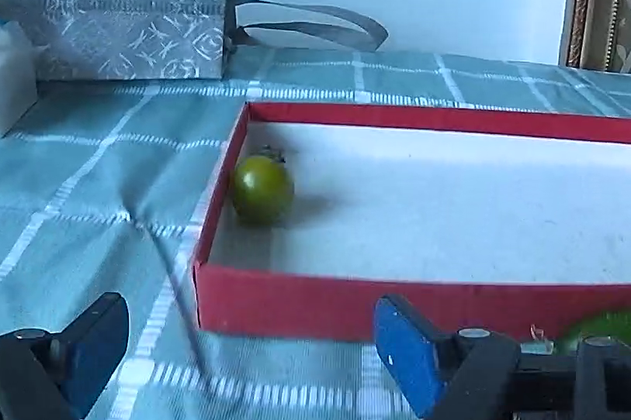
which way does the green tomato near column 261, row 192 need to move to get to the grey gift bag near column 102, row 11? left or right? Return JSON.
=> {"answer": "left"}
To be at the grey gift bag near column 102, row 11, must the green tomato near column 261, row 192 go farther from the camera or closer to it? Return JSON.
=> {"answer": "farther"}
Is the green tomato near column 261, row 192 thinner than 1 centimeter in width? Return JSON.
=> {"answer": false}
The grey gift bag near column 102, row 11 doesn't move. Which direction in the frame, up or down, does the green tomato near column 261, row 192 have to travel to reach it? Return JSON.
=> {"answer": "up"}
